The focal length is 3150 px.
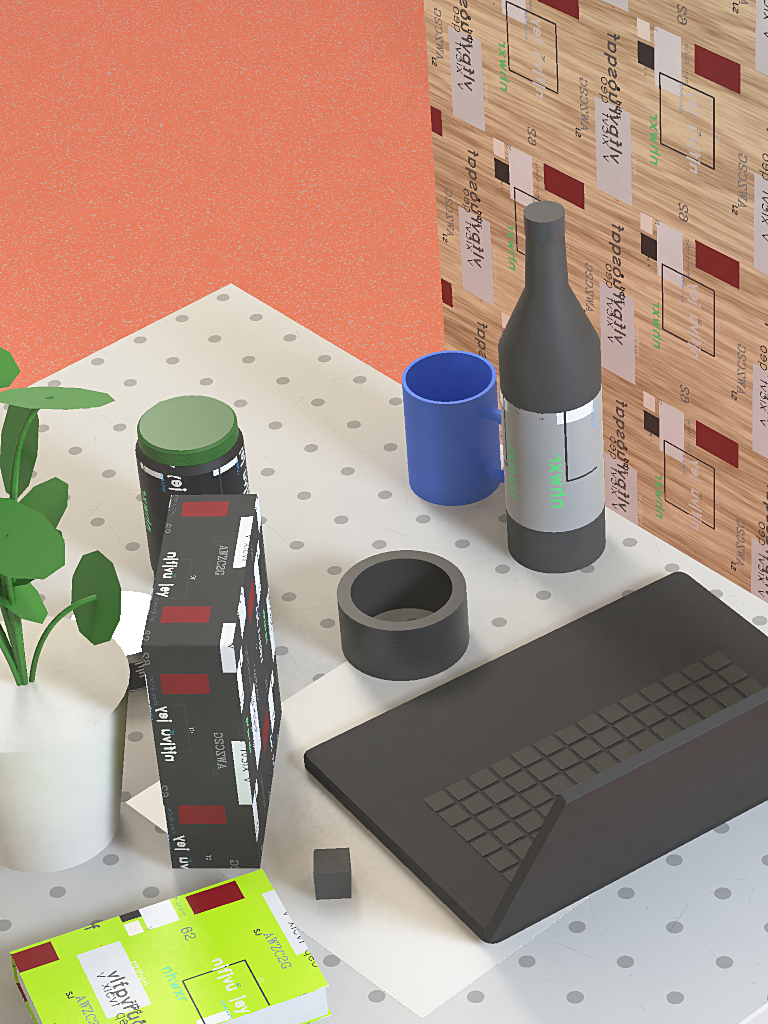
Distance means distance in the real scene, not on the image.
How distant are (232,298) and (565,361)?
531 millimetres

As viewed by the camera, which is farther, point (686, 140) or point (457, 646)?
point (686, 140)

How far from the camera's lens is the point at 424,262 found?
4.162m

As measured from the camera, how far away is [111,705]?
212.0 cm

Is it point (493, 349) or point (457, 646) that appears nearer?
point (457, 646)

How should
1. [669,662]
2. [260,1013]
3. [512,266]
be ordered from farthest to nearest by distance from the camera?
[512,266], [669,662], [260,1013]

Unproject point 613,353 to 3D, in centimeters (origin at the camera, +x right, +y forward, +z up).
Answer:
(20.5, 281.9, 14.2)

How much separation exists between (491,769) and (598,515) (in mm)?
270

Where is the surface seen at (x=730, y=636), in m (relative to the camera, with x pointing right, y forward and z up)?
(0.255, 2.322, -0.092)

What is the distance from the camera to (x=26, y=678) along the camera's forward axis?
2.141 meters

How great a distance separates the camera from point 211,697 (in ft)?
6.825

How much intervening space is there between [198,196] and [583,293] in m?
1.600

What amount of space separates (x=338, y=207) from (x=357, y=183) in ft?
0.216

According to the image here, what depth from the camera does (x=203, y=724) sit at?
2.095 m

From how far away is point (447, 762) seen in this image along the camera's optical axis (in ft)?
7.316

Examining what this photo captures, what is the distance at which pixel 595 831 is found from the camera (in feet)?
6.579

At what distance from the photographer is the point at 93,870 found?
2.182 m

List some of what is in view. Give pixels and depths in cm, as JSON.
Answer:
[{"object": "mug", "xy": [452, 427], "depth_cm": 244.7}]
